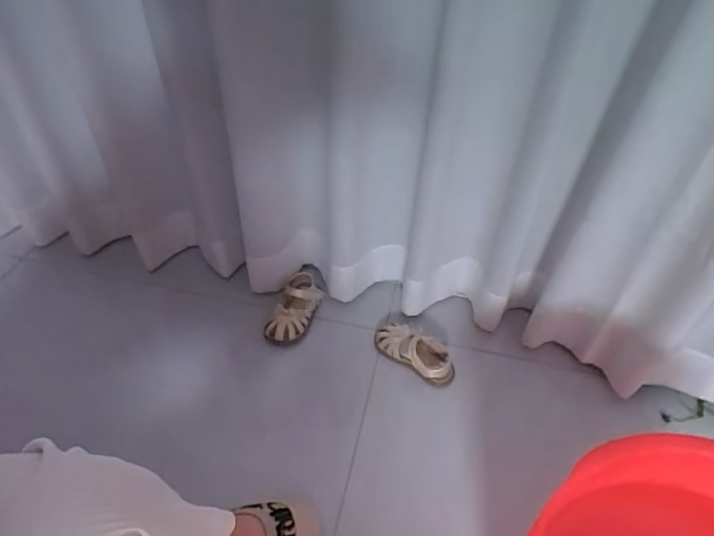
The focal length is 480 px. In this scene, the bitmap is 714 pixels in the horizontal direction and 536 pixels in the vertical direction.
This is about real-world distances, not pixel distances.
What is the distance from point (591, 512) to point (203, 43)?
2.307 feet

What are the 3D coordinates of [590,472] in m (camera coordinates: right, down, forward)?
(0.218, 0.191, 0.451)

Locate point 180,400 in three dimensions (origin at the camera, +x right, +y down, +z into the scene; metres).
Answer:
(-0.337, 0.252, 0.921)

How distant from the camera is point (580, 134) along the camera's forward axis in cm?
73.1

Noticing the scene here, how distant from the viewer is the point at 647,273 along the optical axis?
29.50 inches

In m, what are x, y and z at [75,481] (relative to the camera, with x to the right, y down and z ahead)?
(-0.166, 0.126, 0.286)

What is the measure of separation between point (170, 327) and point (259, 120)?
18.48 inches

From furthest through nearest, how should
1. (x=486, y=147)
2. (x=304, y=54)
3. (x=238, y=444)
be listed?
(x=238, y=444), (x=486, y=147), (x=304, y=54)

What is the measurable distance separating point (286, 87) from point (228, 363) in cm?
52.7

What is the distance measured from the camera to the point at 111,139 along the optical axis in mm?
792

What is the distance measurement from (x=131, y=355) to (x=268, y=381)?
0.997 ft

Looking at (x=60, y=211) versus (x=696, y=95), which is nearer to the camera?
(x=696, y=95)

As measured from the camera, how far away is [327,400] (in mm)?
877

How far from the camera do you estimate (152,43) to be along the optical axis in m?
0.648

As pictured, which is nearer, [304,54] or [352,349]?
[304,54]

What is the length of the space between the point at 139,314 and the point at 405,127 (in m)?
0.637

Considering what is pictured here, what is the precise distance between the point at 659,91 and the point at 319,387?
0.689 metres

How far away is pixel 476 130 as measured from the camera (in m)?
0.776

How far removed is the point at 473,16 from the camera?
617 millimetres

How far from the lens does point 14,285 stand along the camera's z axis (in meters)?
1.005

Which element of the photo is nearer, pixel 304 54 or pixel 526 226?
pixel 304 54

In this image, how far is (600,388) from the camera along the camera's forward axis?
851mm

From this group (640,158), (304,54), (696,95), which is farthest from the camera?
(640,158)
